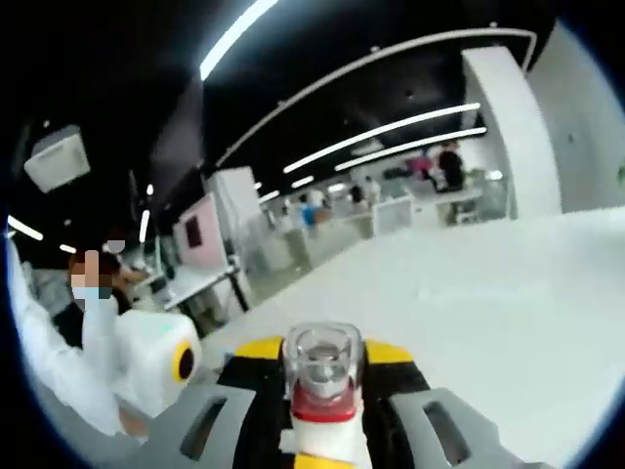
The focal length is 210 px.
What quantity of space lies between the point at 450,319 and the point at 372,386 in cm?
30.7

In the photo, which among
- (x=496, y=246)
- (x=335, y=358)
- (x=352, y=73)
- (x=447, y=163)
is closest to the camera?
(x=335, y=358)

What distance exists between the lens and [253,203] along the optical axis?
3.62m

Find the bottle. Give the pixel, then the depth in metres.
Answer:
(323,408), 0.078 metres

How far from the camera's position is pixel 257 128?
114.77 inches

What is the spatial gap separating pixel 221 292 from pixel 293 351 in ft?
6.40

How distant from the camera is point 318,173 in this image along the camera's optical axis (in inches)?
168.81

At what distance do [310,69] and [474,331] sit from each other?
9.585ft

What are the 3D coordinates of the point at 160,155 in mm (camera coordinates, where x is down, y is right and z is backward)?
(-362, -672, -589)

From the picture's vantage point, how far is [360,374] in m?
0.08

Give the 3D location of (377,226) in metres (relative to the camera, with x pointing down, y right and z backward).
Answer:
(-0.153, 0.441, -1.700)

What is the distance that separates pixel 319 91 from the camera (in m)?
2.54

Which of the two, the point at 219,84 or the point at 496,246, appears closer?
the point at 496,246

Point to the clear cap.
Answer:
[323, 353]

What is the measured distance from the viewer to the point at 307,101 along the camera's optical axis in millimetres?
2708

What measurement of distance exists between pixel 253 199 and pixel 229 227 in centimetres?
68.5

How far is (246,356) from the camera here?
0.08m

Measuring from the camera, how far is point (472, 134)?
124.78 inches

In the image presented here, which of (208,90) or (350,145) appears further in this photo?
(350,145)
